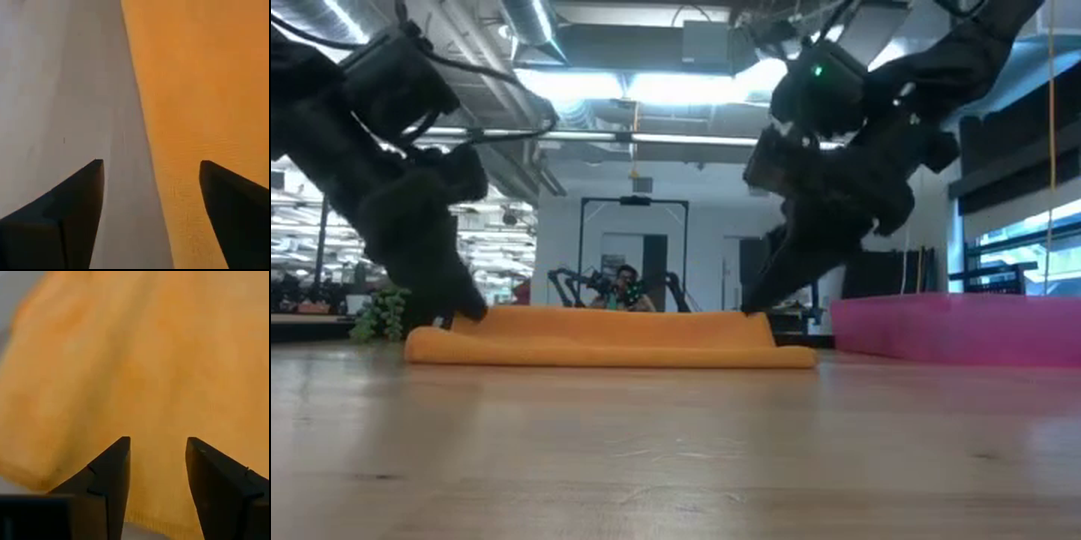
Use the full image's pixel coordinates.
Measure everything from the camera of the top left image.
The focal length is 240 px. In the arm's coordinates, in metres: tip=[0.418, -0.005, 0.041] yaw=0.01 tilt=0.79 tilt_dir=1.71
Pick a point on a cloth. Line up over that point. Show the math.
Cloth: pixel (251, 97)
Going straight down, the gripper lands at: (156, 196)
Offset right in the image ~ 0.068 m
Offset up in the image ~ 0.064 m
Image right, in the arm's axes = (cos(yaw), sin(yaw)) = (cos(0.01), sin(0.01)) = (1.000, 0.010)
Image up, in the arm's axes = (-sin(yaw), cos(yaw)) = (-0.010, 1.000)
Move = offset right * image right + offset up * image up = 0.068 * (1.000, 0.010) + 0.064 * (-0.010, 1.000) = (0.067, 0.065) m
Target = tip + move = (0.418, -0.005) + (0.067, 0.065) = (0.485, 0.060) m
Distance to move = sqrt(0.067**2 + 0.065**2) = 0.093 m
Lined up before moving (within 0.02 m)? 0.093 >= 0.02, so no
